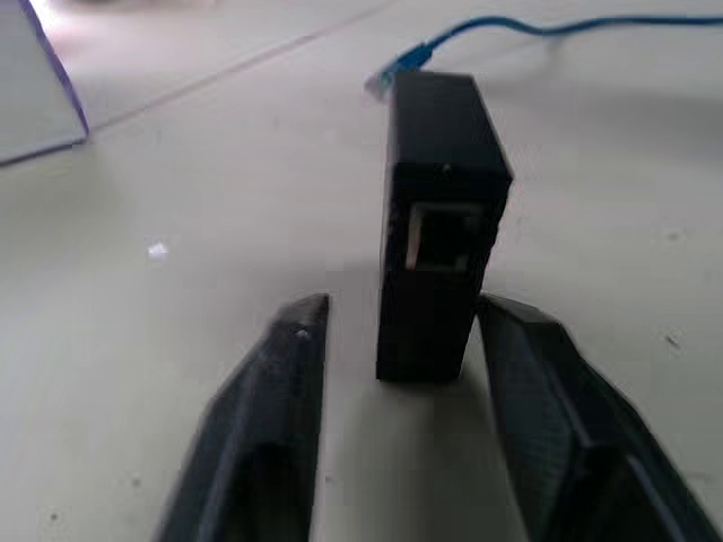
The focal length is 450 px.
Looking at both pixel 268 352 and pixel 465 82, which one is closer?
pixel 268 352

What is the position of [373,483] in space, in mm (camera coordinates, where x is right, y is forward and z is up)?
(2, 88, -42)

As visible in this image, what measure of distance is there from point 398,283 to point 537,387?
0.033 metres

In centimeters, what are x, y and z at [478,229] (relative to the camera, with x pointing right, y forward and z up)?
(2.0, 7.8, 0.8)

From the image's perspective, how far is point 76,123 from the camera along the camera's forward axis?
7.99 inches

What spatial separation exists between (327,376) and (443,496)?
1.45 inches

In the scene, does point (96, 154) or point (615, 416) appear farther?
point (96, 154)

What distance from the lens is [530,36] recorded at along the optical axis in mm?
270

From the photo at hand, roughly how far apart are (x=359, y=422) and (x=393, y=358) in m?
0.017

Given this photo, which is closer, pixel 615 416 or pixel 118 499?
pixel 615 416

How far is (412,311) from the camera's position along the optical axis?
0.315 ft

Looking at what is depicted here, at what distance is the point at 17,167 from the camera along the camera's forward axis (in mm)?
195

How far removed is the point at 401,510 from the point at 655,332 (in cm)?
7.6

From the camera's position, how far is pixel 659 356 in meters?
0.104

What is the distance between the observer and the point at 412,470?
0.294 ft

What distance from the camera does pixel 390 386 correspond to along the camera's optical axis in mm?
104

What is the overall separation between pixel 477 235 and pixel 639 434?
0.127 feet

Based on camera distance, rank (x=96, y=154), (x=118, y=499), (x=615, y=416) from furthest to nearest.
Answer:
(x=96, y=154) → (x=118, y=499) → (x=615, y=416)

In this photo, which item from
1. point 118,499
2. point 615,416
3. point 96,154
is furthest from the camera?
point 96,154

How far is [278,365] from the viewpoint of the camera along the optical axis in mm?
70

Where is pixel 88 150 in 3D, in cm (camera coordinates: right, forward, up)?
(-12.6, 20.3, 5.6)

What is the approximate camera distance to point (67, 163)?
197 mm

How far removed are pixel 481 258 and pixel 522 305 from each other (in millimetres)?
21
